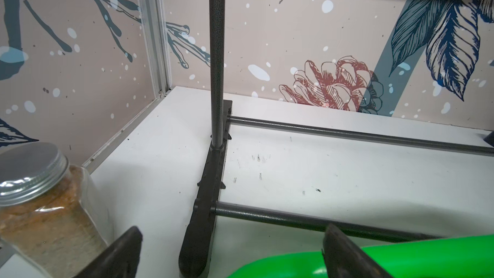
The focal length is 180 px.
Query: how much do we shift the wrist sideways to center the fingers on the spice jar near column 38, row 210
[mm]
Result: left: 130
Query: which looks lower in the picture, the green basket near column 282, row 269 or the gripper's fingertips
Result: the green basket near column 282, row 269
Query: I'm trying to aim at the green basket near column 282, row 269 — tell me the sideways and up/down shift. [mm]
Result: right: 28; down: 22
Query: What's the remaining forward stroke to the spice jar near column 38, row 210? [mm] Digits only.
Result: 25
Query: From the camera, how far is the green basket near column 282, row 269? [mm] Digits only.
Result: 101
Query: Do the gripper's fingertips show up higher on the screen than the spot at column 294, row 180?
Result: no
